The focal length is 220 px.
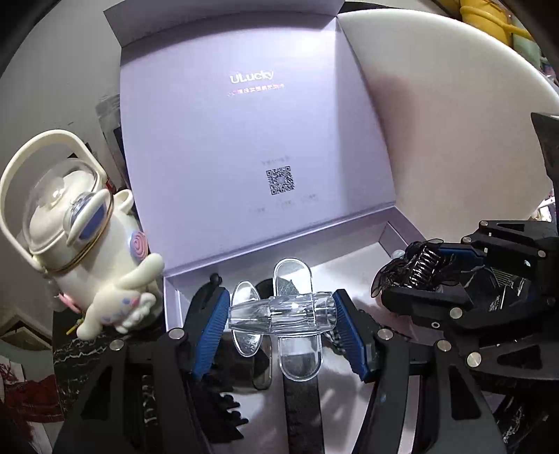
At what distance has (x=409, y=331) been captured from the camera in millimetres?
159

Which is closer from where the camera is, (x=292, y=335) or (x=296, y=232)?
(x=292, y=335)

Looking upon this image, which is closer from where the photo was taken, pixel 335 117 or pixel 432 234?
pixel 335 117

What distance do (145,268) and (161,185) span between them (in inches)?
2.39

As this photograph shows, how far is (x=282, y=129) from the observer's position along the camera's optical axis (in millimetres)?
149

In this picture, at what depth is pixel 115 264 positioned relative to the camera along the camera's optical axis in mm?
113

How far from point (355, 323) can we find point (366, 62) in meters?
0.22

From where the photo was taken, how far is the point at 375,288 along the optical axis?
0.400 ft

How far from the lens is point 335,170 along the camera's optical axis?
0.17m

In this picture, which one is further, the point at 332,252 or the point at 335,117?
the point at 332,252

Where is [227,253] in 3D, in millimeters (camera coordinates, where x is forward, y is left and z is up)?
(160, 39, -13)

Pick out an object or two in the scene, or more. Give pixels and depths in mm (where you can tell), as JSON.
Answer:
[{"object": "clear plastic hair clip", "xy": [290, 311]}, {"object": "white Cinnamoroll kettle-shaped bottle", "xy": [87, 251]}, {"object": "open lilac gift box", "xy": [356, 258], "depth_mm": 215}, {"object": "white round cushion", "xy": [454, 133]}]

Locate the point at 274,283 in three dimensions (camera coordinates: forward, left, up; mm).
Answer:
(129, 2, -29)

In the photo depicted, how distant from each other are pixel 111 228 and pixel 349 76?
0.23 m

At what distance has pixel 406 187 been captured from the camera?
0.581 feet

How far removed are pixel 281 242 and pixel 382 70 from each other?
0.601 feet

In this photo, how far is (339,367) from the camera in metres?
0.15

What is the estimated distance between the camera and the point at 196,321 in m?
0.08
